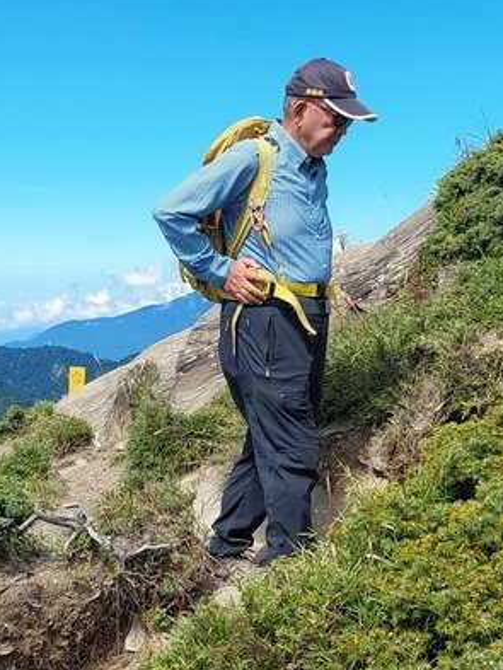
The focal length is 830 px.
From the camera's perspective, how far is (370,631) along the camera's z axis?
11.3 ft

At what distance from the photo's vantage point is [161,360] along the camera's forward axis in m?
11.0

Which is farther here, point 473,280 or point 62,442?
point 62,442

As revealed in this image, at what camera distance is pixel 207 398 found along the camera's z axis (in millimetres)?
8619

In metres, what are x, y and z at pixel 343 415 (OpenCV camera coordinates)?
(0.72, 0.62, 6.38)

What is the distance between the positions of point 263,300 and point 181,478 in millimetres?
2781

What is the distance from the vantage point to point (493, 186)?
816cm

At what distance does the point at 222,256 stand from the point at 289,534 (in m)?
1.63

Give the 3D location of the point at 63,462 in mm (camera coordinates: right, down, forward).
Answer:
(-2089, 1429, 9259)

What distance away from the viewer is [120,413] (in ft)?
31.5

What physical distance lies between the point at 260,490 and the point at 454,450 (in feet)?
4.57

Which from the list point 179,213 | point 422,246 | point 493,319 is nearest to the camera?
point 179,213

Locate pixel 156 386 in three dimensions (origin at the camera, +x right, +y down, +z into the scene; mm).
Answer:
(-1117, 604, 9746)

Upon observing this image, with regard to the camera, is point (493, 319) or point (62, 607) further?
point (493, 319)

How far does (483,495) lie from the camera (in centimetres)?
400

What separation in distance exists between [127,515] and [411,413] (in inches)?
82.2

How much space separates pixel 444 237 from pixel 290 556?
4.50 metres

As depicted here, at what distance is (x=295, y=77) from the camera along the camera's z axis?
4.78m

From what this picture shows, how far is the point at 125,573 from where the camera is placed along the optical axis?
5.07 m

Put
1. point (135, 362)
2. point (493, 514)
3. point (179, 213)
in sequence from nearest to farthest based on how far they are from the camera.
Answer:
point (493, 514)
point (179, 213)
point (135, 362)

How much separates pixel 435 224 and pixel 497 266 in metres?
1.84

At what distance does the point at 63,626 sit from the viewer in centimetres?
502
